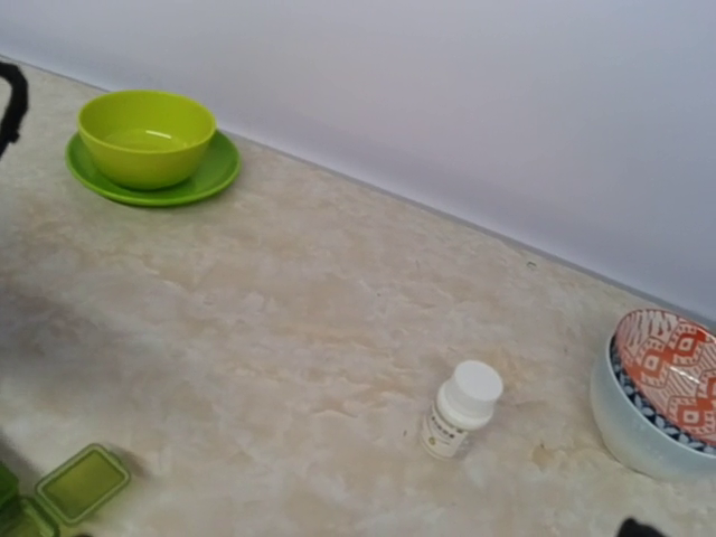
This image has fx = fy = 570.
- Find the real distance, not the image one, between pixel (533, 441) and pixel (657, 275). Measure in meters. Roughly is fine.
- 0.30 meters.
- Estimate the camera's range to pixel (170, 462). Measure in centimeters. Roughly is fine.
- 28 centimeters.
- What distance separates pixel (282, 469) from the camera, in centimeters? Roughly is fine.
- 30 centimeters.
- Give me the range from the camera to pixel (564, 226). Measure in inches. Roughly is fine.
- 22 inches.
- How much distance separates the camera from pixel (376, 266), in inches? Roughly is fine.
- 18 inches.
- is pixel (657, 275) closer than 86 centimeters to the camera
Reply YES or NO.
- YES.
